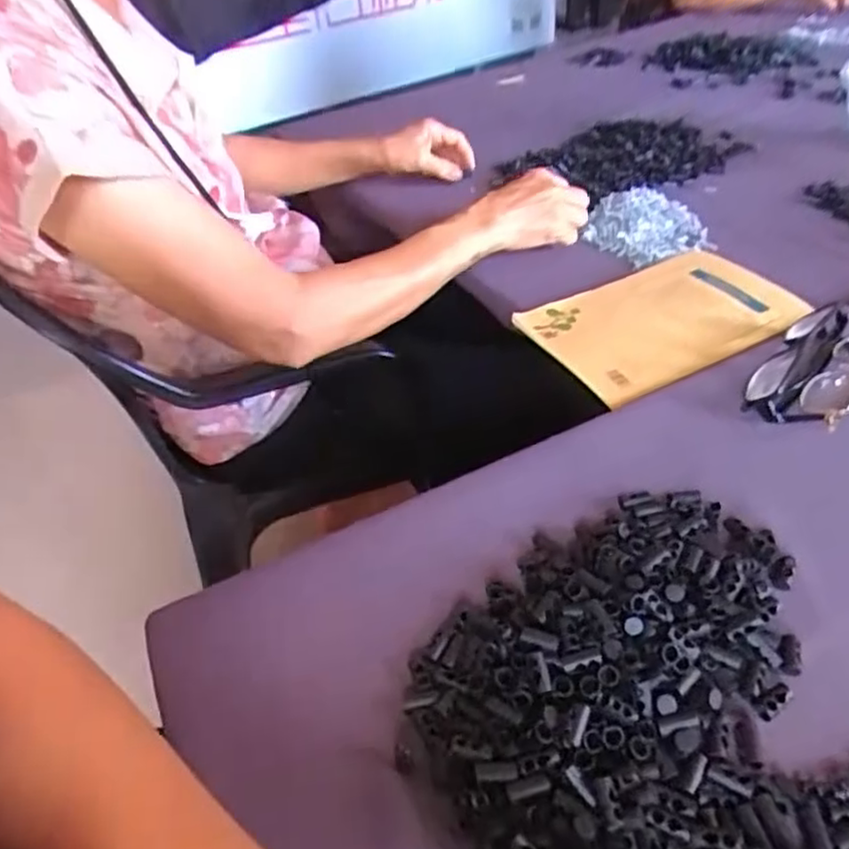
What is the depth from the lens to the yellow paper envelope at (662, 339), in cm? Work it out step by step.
Opposite edges: (513, 324), (810, 307)
True size across the view ≈ 24.9 cm
Apparent size = √((810 - 513)² + (324 - 307)²) = 297 px
Focal length ≈ 690 px
Distance = focal length × true size / apparent size = 690 × 24.9 / 297 = 57.8 cm
